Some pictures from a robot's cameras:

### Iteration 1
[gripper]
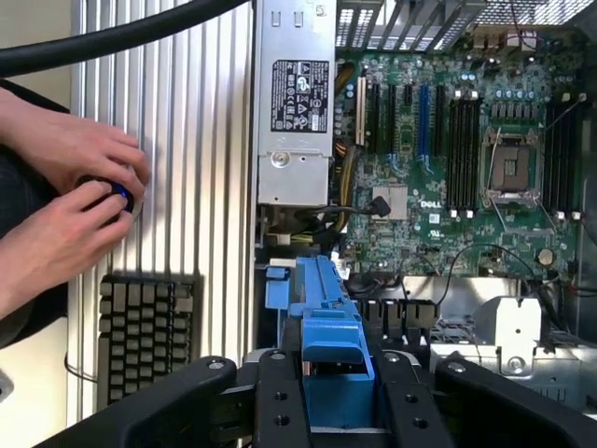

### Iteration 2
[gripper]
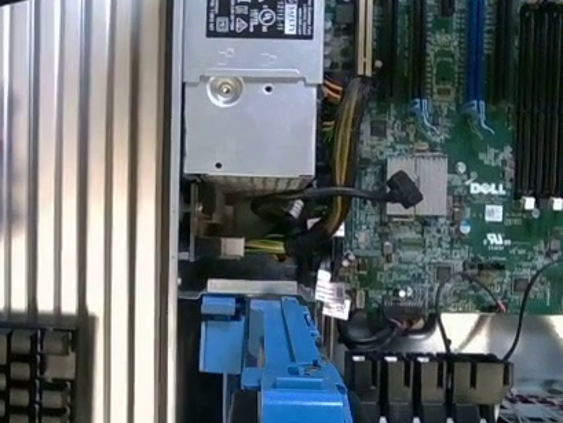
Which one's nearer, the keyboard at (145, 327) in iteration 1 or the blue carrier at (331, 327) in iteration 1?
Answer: The blue carrier.
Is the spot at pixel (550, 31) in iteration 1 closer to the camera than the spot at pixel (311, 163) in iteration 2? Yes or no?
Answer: No.
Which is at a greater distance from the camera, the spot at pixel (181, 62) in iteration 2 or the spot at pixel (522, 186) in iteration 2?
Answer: The spot at pixel (522, 186) in iteration 2.
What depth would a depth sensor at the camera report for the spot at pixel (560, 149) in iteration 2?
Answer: 0.413 metres.
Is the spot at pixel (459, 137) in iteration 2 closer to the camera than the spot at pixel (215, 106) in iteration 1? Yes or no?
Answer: Yes.
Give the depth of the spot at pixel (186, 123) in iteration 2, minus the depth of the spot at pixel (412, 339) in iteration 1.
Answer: -0.142 metres.
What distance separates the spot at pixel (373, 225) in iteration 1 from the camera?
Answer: 0.478 metres.
